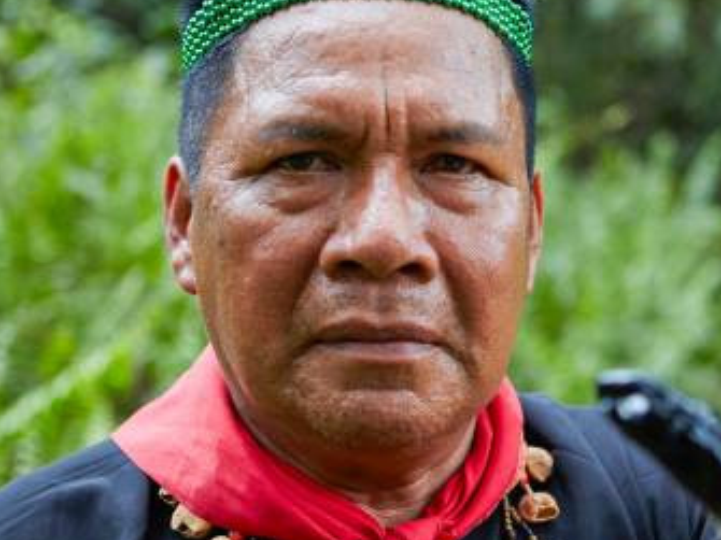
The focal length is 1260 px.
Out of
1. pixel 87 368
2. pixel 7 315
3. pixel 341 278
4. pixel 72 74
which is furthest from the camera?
pixel 72 74

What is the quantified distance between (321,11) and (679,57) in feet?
25.3

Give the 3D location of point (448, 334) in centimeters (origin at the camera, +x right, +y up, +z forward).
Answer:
(9, -7, 133)

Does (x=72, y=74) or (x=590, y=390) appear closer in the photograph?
(x=590, y=390)

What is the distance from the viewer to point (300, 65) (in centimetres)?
134

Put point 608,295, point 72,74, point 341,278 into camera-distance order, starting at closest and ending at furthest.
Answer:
point 341,278, point 608,295, point 72,74

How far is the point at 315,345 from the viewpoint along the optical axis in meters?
1.32

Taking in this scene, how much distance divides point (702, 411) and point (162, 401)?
757mm

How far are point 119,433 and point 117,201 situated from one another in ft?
9.63

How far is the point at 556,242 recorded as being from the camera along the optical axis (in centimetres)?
547

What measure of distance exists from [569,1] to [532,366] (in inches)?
219

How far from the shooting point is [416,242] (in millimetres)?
1298

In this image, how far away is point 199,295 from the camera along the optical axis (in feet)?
4.83

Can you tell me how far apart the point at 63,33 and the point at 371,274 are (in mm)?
4888

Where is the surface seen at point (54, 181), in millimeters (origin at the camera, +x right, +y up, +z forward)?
(-1032, 297, 4402)

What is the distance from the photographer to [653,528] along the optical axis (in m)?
1.52

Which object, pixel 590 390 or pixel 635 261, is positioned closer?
pixel 590 390

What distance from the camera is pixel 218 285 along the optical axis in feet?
4.55

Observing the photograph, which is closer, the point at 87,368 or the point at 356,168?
the point at 356,168

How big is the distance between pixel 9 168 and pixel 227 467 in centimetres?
331

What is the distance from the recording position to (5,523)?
140 centimetres

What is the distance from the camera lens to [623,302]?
16.4ft

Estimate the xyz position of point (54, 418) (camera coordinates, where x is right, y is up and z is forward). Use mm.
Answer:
(-688, -337, 2905)
